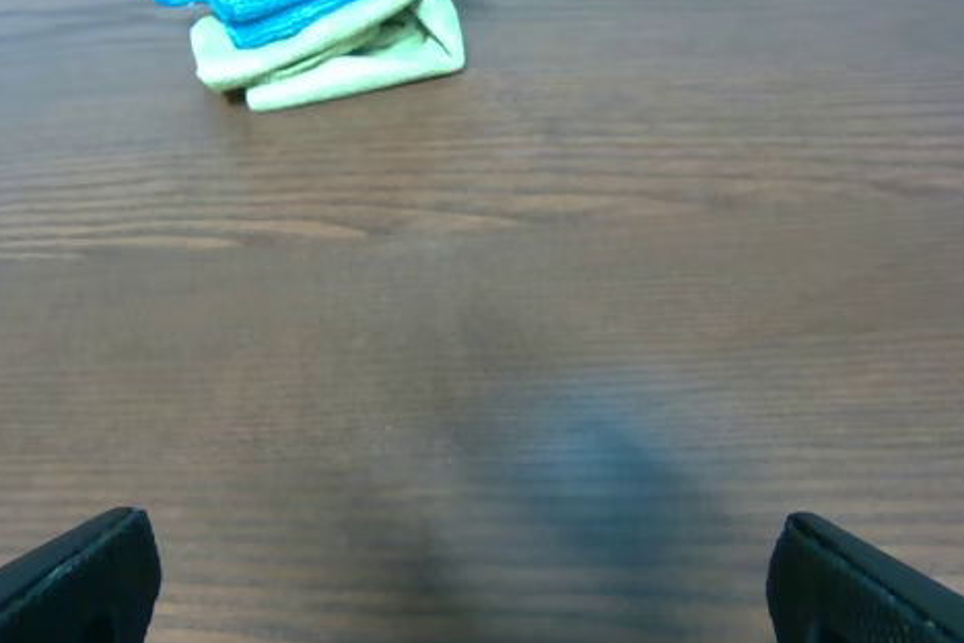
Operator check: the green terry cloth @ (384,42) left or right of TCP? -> Left.
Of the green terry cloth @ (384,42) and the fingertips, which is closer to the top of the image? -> The green terry cloth @ (384,42).
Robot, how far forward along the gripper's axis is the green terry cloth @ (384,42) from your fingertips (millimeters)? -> About 349 millimetres.
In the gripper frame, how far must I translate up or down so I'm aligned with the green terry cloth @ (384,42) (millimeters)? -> 40 millimetres up.
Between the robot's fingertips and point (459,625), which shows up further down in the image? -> Point (459,625).
